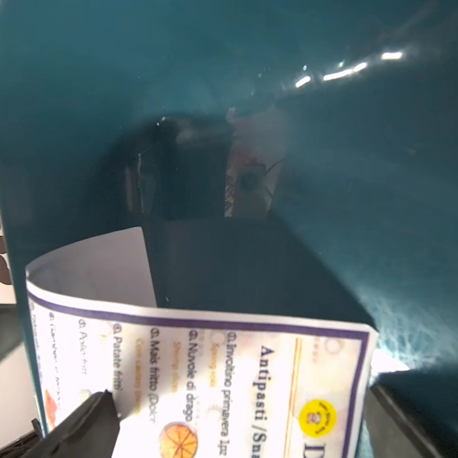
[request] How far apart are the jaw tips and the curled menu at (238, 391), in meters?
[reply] Roughly 0.008 m.
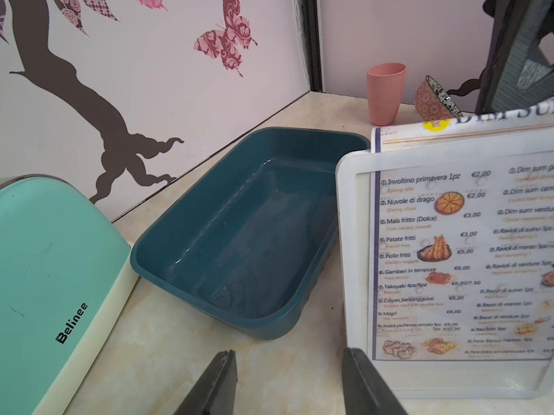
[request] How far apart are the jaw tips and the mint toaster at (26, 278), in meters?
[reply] Roughly 0.302 m.
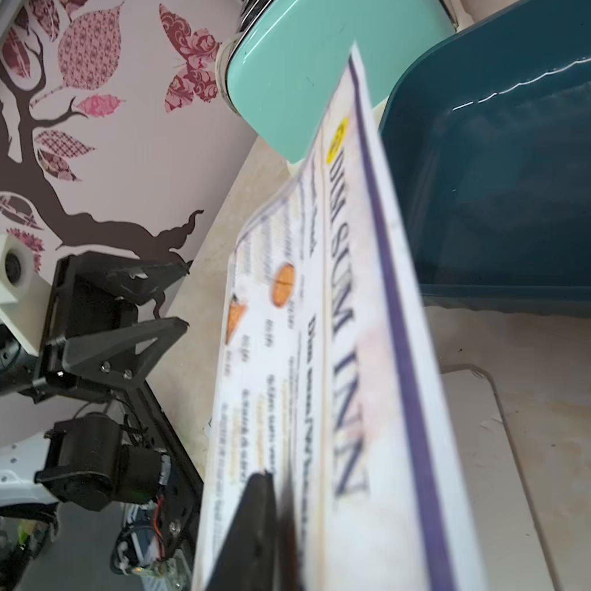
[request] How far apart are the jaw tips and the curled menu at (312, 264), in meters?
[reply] Roughly 0.056 m.
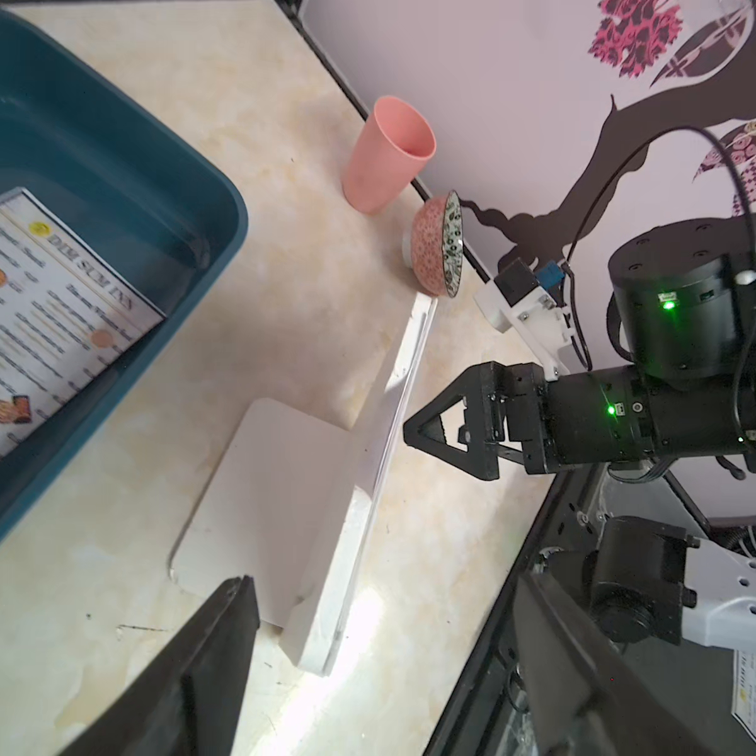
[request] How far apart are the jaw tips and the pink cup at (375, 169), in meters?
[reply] Roughly 0.443 m.
